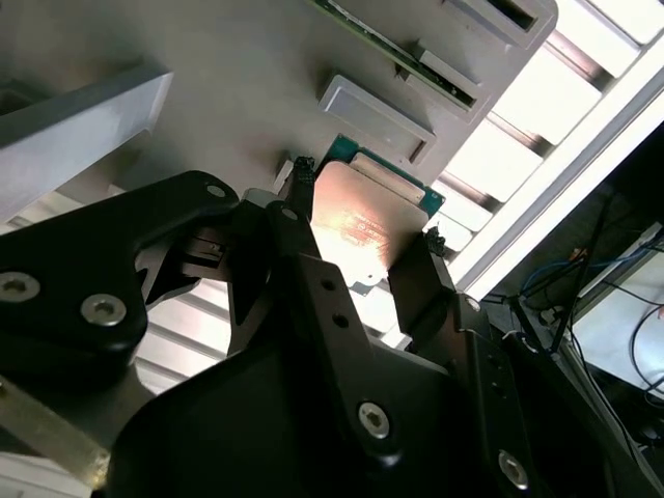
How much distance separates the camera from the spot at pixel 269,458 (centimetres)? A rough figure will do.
Roughly 6 centimetres.
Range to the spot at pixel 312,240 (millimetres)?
103 millimetres from the camera.
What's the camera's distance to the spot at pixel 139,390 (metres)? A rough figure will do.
Close to 0.07 metres.
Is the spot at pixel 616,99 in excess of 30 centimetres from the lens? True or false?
false
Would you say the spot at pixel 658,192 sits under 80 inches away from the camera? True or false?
true
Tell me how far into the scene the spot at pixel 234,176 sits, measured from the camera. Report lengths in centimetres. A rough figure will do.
Around 22 centimetres.
